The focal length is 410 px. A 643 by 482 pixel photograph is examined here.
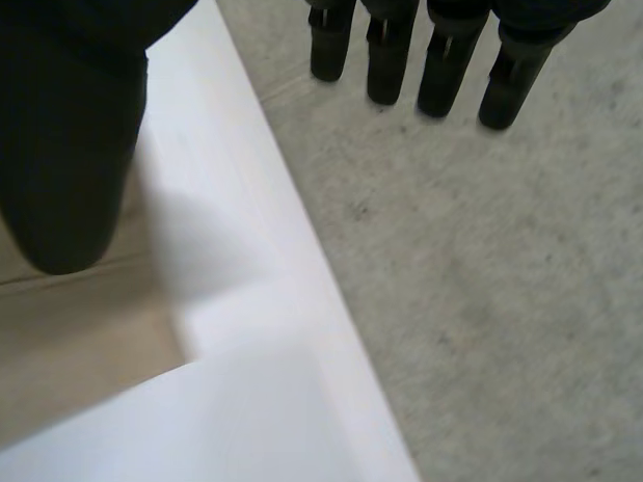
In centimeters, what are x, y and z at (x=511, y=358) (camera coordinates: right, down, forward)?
(24.2, 15.0, 52.3)

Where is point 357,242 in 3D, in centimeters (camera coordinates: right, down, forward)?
(5.0, 0.2, 56.9)

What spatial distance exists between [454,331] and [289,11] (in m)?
0.497

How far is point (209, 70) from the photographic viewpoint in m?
0.457

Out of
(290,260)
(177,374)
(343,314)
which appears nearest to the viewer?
(177,374)

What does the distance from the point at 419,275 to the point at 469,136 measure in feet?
0.622

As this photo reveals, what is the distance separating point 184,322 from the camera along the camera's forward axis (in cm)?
24.8

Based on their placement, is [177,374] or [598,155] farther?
[598,155]

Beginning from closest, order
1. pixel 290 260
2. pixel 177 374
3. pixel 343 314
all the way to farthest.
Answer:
pixel 177 374 < pixel 290 260 < pixel 343 314

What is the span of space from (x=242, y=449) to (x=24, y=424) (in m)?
0.133

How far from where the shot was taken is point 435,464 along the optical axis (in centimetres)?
55.9

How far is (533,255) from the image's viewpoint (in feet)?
1.665

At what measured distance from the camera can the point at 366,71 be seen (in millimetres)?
550

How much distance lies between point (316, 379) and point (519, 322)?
0.944 ft

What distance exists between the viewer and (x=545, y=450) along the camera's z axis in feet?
1.701

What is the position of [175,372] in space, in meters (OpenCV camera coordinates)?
(-0.081, 0.073, 0.224)

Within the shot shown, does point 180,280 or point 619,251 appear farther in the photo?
point 619,251

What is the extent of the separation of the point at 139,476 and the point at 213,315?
11.2cm

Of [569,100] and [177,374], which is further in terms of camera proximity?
[569,100]

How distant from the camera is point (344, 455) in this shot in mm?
374

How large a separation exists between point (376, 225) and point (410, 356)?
0.184 m

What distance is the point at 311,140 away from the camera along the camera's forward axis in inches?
22.76

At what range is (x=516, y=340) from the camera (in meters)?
0.519
